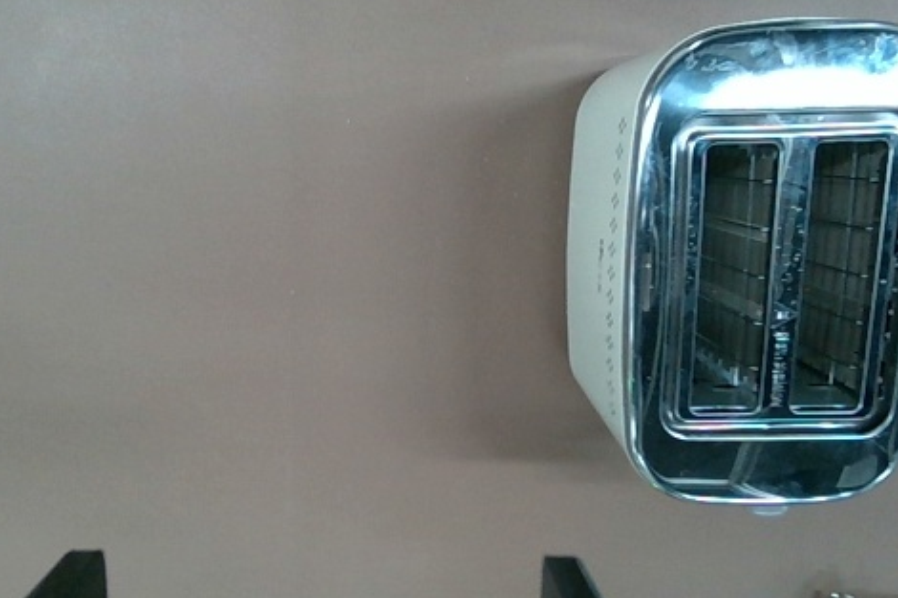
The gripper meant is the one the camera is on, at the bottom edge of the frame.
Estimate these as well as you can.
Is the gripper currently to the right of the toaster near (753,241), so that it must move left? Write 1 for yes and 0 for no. 0
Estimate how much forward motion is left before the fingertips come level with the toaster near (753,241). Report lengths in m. 0.239 metres
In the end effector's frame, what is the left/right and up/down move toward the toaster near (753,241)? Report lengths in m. right by 0.214 metres, up by 0.065 metres
